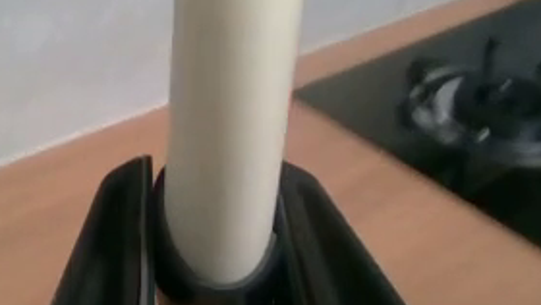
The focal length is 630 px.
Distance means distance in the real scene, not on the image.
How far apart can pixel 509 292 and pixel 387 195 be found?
0.466ft

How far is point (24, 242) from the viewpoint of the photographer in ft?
1.755

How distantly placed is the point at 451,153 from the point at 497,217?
0.324ft

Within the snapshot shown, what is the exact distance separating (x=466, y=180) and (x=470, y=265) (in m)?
0.122

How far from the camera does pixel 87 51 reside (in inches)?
25.45

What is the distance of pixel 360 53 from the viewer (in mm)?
878

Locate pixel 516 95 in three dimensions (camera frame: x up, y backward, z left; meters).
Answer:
(0.060, -0.746, -0.263)

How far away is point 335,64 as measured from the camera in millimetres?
845

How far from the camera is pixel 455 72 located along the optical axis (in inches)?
30.84

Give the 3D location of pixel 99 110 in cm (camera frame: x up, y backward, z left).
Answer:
(4.8, -69.3, 19.3)

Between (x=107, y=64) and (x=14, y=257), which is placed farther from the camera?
(x=107, y=64)

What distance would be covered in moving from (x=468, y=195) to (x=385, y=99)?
0.590ft

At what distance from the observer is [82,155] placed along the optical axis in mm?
652

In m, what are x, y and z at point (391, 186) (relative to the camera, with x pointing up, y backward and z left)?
(-0.034, -0.643, -0.115)

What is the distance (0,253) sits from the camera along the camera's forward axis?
52.0cm

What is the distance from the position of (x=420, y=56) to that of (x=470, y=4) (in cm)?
20.9

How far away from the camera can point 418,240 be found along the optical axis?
22.90 inches

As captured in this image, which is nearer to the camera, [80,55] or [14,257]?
[14,257]

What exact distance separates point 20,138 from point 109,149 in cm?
9.5

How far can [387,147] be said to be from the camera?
2.282 ft
